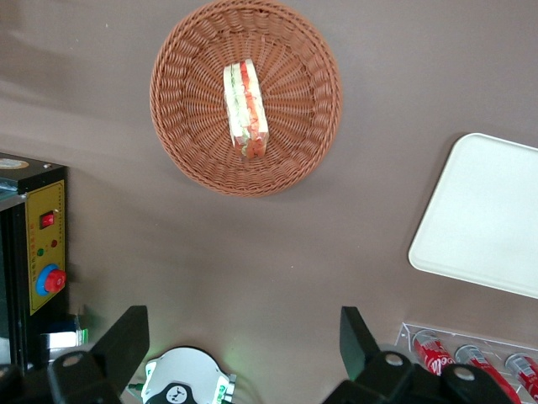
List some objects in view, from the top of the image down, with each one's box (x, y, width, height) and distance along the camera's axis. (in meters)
- brown wicker basket: [150, 0, 192, 196], 0.517 m
- wrapped sandwich: [223, 59, 46, 100], 0.440 m
- white tray: [409, 133, 129, 165], 0.597 m
- black and yellow machine: [0, 153, 68, 219], 0.574 m
- clear plastic container: [395, 323, 143, 81], 0.677 m
- red soda can: [413, 330, 42, 45], 0.647 m

